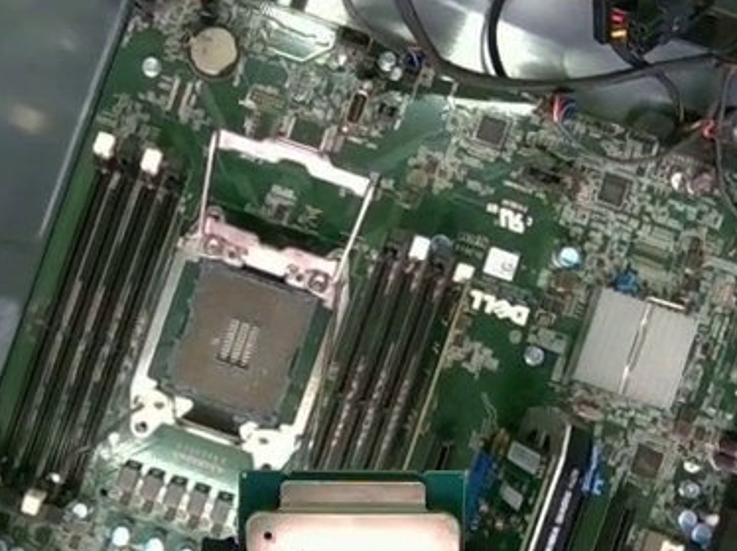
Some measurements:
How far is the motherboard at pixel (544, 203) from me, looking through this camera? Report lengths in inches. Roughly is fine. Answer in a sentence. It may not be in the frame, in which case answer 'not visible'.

The z-distance from the camera to the motherboard at pixel (544, 203) is 14 in.

